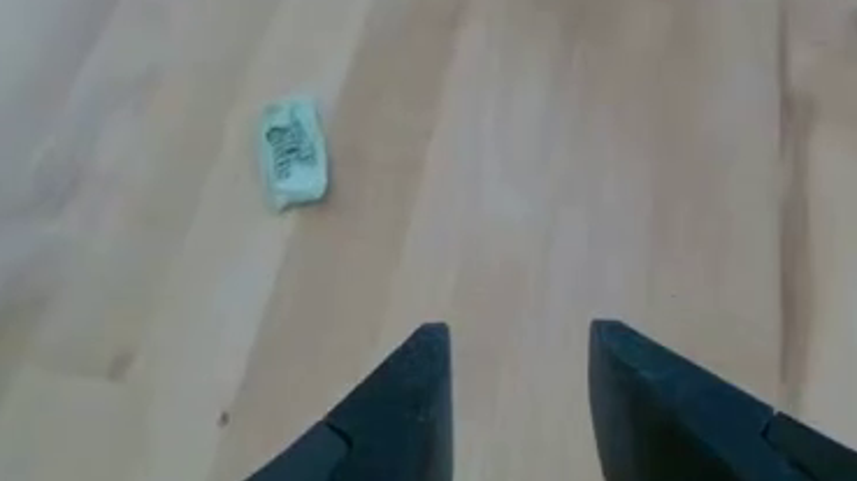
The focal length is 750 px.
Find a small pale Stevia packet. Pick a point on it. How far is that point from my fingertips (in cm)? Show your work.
Where the fingertips would meet: pixel (514, 346), depth ~ 11.0 cm
Small pale Stevia packet: pixel (291, 140), depth ~ 32.9 cm
Forward = object depth - fingertip depth = 32.9 - 11.0 = 21.9 cm
Right of the fingertips ~ -7.7 cm
Down from the fingertips ~ -5.1 cm
Straight-line distance = sqrt(forward**2 + right**2 + down**2) = sqrt(21.9**2 + (-7.7)**2 + (-5.1)**2) = 23.8 cm
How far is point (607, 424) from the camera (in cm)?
9.5
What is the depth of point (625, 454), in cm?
8.8
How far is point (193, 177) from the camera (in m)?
0.329
